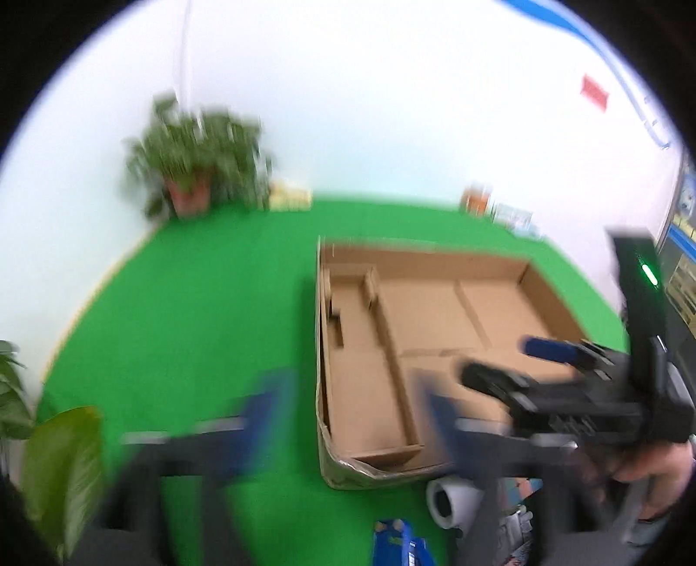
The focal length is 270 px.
Query: Which one's further back, point column 173, row 421 or point column 521, row 203?
Result: point column 521, row 203
Query: Seen from the camera, which is farther off, point column 260, row 318 or point column 404, row 176?
Result: point column 404, row 176
Query: Which is the closer of the two, point column 531, row 282 or point column 309, row 227?
Result: point column 531, row 282
Query: distance from camera to point column 436, row 181 in centimetres?
Result: ~87.8 centimetres
